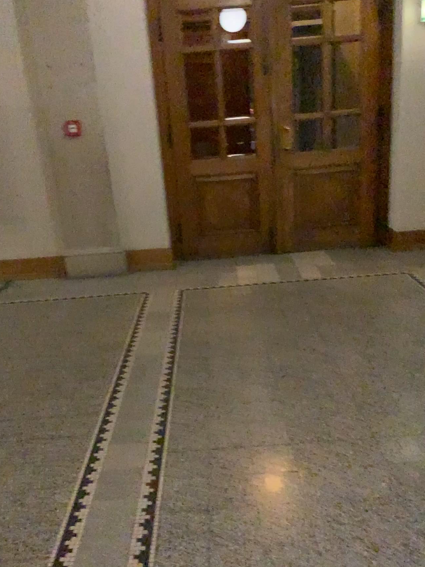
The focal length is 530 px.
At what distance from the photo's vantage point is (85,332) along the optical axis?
4.07 metres

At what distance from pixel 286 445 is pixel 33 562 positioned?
1.19 m

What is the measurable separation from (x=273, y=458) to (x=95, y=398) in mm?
1174

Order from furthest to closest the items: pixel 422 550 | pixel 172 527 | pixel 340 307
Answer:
1. pixel 340 307
2. pixel 172 527
3. pixel 422 550

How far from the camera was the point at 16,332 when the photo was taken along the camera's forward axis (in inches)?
165

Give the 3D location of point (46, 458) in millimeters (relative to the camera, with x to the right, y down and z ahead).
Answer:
(-809, 851, 2568)

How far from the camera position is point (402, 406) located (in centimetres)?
278

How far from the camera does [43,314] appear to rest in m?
4.51

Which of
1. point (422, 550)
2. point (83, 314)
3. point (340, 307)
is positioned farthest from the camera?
point (83, 314)

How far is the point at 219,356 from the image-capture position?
138 inches

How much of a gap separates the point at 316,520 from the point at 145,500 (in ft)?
2.33

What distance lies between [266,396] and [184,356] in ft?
2.47

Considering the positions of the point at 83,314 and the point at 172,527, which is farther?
the point at 83,314

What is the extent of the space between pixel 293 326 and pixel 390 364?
83cm

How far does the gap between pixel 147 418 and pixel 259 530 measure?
1.00 metres

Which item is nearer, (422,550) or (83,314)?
(422,550)

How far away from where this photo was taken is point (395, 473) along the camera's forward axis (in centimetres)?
228

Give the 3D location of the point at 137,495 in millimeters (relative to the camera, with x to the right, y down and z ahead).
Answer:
(-322, 912, 2271)

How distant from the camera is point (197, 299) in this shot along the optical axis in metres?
4.60

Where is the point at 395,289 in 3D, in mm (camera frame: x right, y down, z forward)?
(1531, 55, 4419)

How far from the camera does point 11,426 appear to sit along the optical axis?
2873 millimetres

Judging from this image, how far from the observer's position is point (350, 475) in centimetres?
228
